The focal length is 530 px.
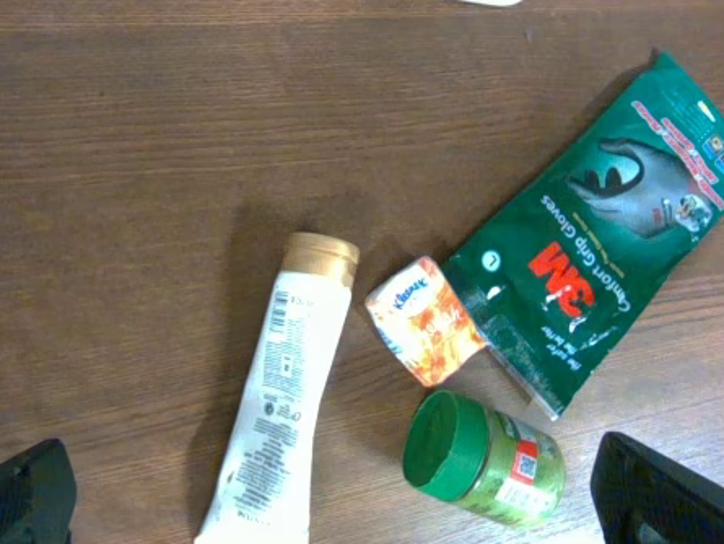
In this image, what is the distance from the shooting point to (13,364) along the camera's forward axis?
30.5 cm

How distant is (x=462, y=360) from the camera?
358 mm

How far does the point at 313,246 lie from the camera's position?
323 millimetres

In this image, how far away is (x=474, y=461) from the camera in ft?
1.03

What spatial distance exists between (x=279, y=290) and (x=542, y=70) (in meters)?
0.29

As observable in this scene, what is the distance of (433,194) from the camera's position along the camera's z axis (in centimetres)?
39.8

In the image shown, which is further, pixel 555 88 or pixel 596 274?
pixel 555 88

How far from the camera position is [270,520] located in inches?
11.86

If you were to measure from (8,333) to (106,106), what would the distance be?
155 mm

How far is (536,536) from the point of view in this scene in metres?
0.39

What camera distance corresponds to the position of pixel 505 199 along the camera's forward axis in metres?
0.41

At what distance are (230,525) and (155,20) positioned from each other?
330 mm

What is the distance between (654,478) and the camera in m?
0.08

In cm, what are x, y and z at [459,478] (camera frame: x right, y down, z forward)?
(5.8, 12.2, 31.4)

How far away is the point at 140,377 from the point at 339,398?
13.0cm

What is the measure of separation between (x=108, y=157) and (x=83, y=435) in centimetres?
17.6

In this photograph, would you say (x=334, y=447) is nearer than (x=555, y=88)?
Yes

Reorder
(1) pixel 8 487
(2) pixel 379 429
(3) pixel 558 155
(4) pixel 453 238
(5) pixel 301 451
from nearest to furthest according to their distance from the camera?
(1) pixel 8 487 < (5) pixel 301 451 < (2) pixel 379 429 < (4) pixel 453 238 < (3) pixel 558 155

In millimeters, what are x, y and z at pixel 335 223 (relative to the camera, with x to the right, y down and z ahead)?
(-19, -34, 374)

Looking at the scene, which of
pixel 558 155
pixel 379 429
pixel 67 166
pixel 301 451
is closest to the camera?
pixel 301 451

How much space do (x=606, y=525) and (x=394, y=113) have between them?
0.34 m

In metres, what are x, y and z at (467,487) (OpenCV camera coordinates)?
(0.063, 0.129, 0.315)

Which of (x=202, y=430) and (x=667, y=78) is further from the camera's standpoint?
(x=667, y=78)
